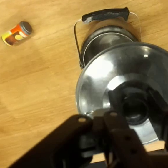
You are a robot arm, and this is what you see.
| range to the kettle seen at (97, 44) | 354 mm |
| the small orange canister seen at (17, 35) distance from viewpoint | 415 mm |
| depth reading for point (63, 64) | 462 mm |
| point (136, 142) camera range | 92 mm |
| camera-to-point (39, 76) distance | 486 mm |
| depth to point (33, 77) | 489 mm |
